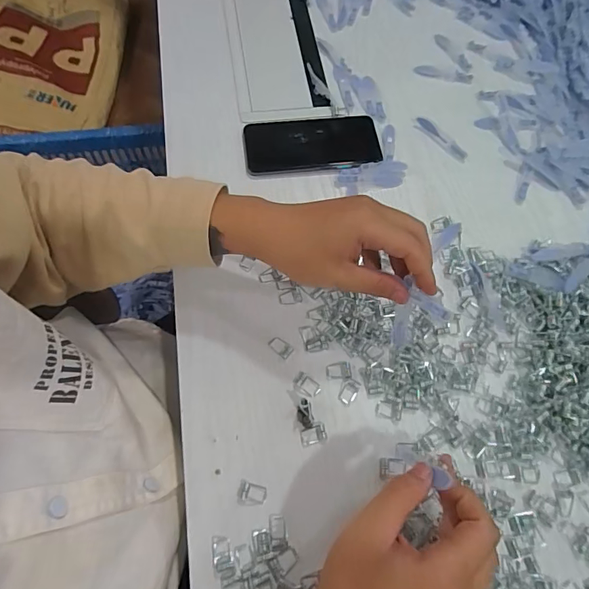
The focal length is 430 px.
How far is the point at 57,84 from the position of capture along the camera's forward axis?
61.80 inches

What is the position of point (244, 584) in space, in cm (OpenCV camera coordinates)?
(-3.9, 23.0, 34.0)

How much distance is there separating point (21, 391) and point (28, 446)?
4.3 centimetres

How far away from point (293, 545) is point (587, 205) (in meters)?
0.497

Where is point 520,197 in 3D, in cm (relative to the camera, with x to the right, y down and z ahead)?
(27.0, -11.6, 51.3)

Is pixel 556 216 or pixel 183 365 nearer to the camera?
pixel 183 365

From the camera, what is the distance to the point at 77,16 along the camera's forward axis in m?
1.657

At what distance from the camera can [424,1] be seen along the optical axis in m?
0.660

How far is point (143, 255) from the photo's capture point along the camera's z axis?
15.10 inches

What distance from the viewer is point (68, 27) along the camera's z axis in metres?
1.667

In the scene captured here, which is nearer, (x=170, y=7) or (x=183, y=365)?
(x=183, y=365)

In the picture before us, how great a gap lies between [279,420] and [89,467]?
162 mm

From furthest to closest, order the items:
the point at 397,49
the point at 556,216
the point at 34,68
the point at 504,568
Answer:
the point at 34,68 → the point at 397,49 → the point at 556,216 → the point at 504,568

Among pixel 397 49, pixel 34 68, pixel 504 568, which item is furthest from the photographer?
pixel 34 68

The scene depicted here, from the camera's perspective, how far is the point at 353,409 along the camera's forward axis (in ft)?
1.319

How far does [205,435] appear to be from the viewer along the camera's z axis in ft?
1.278

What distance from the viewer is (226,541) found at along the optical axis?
0.355 metres

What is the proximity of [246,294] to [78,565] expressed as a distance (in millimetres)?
262

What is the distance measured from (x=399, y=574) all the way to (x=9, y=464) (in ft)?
0.886

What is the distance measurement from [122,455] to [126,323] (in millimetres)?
209

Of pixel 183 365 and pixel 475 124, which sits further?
pixel 475 124

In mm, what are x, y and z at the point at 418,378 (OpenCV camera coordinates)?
(117, 80, 407)

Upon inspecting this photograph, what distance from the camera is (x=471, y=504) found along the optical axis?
0.283 meters
